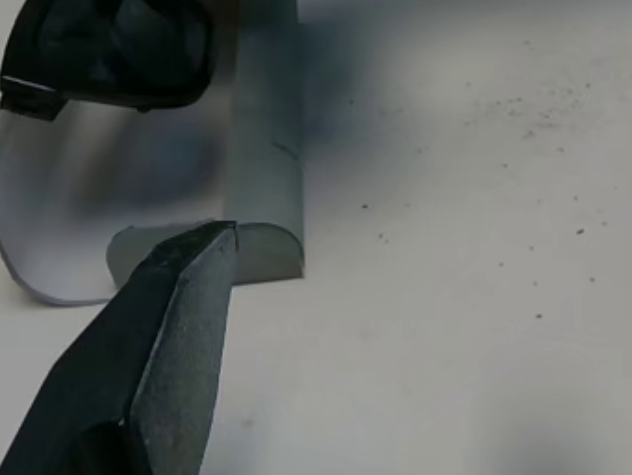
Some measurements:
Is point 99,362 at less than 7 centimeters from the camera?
nope
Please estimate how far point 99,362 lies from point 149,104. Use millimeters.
~130 millimeters
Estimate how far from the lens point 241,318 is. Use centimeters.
~21.0 centimeters
